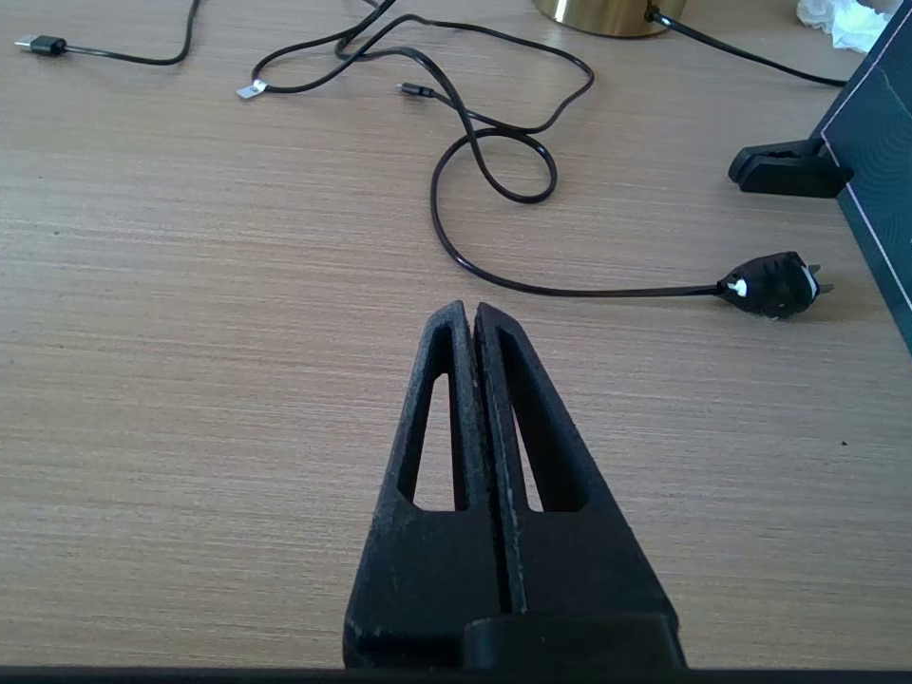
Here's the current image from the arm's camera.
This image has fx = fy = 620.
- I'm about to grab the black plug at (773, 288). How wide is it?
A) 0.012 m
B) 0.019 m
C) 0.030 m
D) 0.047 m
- C
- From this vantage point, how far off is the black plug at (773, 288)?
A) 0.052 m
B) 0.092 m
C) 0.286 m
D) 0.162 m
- C
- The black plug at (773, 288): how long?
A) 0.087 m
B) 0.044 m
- B
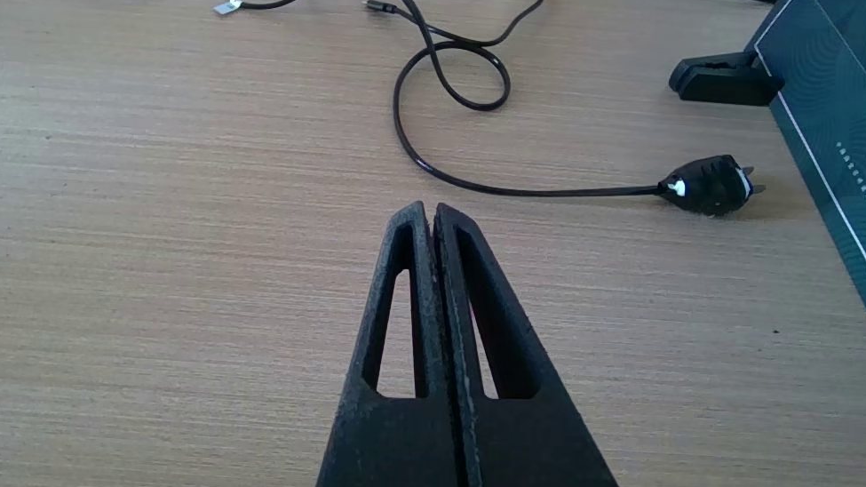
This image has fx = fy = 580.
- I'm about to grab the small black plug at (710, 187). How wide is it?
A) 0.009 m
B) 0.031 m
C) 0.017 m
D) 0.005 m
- B
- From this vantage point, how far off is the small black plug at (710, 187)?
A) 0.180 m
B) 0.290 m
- B
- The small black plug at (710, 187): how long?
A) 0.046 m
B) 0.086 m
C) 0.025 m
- A
